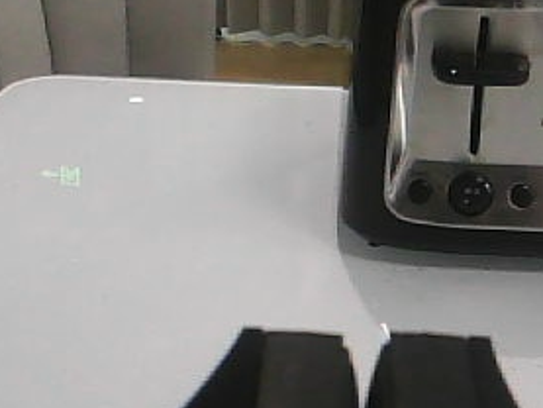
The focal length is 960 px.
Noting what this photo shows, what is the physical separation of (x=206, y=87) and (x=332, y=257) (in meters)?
0.383

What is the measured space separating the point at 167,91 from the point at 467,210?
1.408ft

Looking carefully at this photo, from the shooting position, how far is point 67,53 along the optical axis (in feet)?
5.428

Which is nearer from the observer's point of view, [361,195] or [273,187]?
[361,195]

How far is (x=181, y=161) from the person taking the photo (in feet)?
2.427

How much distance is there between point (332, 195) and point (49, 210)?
0.190m

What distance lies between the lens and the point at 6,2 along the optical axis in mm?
1563

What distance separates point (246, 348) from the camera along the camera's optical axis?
113 mm

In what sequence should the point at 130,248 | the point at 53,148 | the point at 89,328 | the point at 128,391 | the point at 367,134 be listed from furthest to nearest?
the point at 53,148, the point at 130,248, the point at 367,134, the point at 89,328, the point at 128,391

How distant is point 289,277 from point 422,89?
0.134m

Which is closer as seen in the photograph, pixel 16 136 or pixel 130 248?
pixel 130 248

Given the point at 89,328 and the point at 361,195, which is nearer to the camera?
the point at 89,328

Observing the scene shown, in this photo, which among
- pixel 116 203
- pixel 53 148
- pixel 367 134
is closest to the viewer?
pixel 367 134

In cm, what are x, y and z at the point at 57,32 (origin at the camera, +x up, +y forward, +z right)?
(28.5, 163.8, -35.2)

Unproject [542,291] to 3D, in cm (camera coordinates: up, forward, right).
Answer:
(-5.1, 54.6, 15.7)

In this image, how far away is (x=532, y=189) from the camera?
1.815 feet

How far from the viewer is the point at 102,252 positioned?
1.959 feet

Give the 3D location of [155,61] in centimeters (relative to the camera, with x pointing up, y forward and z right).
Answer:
(24.7, 169.5, -19.9)

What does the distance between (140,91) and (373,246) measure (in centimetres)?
38.6

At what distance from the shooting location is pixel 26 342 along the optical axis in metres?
0.502

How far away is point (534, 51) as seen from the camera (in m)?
0.526

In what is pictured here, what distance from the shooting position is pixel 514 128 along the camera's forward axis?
54.5 centimetres

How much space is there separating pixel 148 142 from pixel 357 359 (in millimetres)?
356
